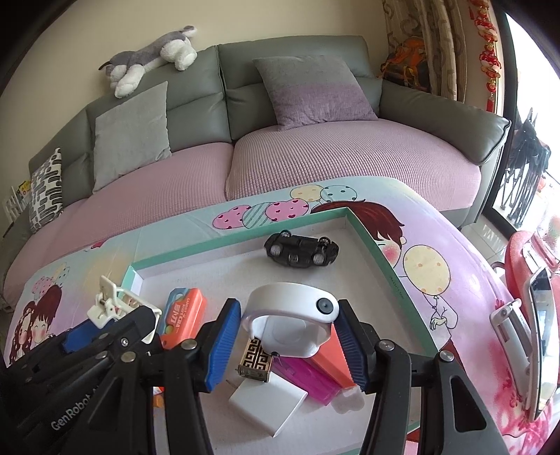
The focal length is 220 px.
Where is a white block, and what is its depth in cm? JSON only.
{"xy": [267, 402], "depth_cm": 11.6}
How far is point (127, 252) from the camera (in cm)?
29.7
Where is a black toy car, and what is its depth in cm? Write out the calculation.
Position in the image: (301, 250)
Endpoints: (264, 244), (336, 257)
Size in the image = sqrt((336 - 264)^2 + (257 - 244)^2) = 73 px
Physical size: about 7.5 cm
Depth = focal length * physical size / size in the image = 220 * 7.5 / 73 = 22.6 cm
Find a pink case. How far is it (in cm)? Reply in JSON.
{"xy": [308, 378], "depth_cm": 14.1}
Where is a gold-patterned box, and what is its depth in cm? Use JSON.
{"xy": [255, 360], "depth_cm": 12.7}
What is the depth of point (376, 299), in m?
0.186
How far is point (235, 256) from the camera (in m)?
0.251
